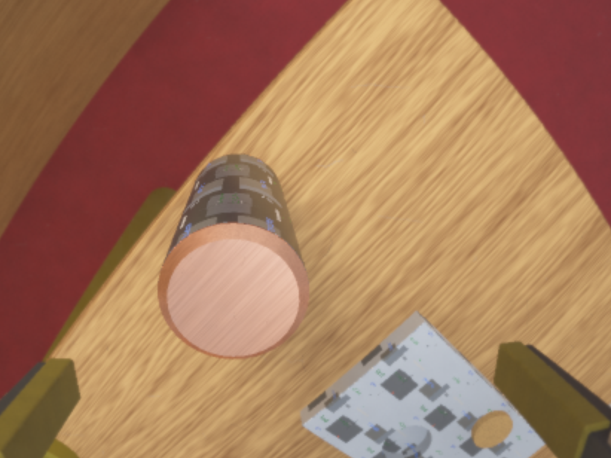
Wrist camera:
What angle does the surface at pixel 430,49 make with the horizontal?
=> 0°
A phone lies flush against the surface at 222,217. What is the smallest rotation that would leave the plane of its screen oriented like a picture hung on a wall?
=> 1°
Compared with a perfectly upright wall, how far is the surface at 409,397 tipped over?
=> 90°
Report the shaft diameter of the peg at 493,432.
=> 0.04 m
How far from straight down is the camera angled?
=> 20°
